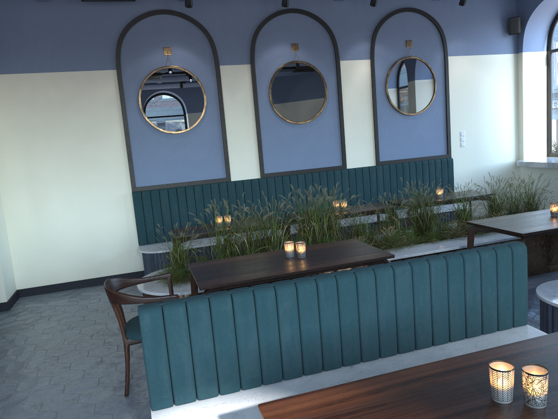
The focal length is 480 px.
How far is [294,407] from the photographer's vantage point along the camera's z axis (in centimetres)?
167

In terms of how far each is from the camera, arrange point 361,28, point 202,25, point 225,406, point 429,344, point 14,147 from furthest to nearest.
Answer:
1. point 361,28
2. point 202,25
3. point 14,147
4. point 429,344
5. point 225,406

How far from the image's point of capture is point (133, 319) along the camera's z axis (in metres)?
3.48

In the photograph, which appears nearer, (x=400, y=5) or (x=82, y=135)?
(x=82, y=135)

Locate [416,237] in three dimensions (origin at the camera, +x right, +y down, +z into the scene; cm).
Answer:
(151, 30, 533)

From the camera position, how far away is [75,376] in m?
3.72

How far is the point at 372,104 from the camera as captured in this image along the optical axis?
7.05 metres

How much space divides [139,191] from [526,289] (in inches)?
186

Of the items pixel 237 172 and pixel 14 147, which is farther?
pixel 237 172

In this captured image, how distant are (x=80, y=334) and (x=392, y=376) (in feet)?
11.9

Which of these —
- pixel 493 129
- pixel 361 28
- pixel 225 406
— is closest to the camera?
pixel 225 406

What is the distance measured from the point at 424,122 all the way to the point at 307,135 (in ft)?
6.24

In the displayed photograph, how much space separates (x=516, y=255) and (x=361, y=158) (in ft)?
14.5

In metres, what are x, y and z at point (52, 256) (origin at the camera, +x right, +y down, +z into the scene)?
(-2.84, 0.58, 6.04)

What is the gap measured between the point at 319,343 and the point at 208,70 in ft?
15.5

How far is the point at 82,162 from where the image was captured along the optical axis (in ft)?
19.7

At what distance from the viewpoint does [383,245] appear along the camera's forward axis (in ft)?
16.6

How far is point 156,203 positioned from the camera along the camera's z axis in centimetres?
626

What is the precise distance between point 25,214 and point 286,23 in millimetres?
4160

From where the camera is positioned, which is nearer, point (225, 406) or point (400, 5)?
point (225, 406)

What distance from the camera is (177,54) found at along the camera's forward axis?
620 centimetres

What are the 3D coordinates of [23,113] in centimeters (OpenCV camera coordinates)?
(-305, -114, 576)

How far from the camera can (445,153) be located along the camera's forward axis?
24.7ft
